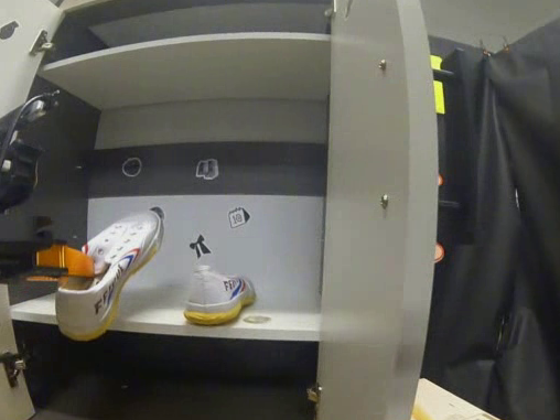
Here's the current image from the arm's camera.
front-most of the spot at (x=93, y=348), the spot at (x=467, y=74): the spot at (x=93, y=348)
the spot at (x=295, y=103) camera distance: 71.8 centimetres
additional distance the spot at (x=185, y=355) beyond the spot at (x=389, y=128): 45.0 centimetres
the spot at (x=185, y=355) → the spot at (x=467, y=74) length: 137.6 centimetres
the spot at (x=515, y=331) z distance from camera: 85.6 centimetres
